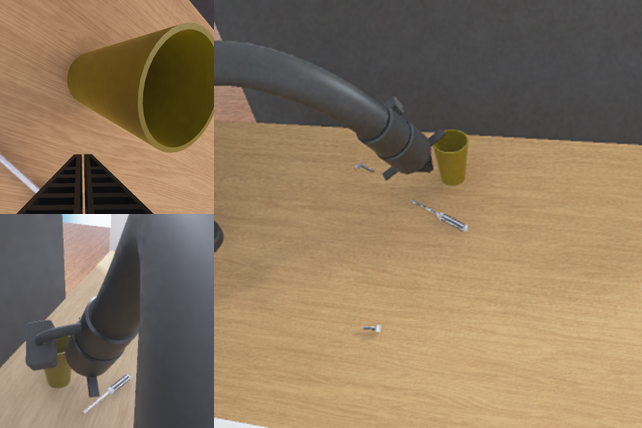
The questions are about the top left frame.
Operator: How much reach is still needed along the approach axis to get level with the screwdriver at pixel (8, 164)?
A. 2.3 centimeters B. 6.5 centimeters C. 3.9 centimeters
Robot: C. 3.9 centimeters
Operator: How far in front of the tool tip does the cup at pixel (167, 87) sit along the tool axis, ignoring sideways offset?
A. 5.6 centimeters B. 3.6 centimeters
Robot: A. 5.6 centimeters
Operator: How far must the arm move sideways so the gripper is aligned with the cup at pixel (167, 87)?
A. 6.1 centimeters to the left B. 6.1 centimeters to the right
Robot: B. 6.1 centimeters to the right
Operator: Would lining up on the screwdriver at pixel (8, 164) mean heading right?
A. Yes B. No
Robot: B. No
